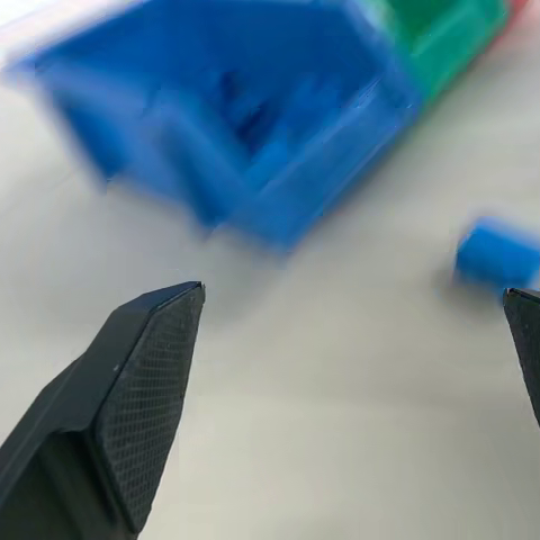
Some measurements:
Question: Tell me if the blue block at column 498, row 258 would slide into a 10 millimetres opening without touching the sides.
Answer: Nope.

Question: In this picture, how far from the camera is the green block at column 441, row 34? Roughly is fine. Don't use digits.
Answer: Two hundred thirty-six millimetres.

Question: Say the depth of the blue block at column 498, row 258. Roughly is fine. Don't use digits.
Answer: One hundred seventy-one millimetres.

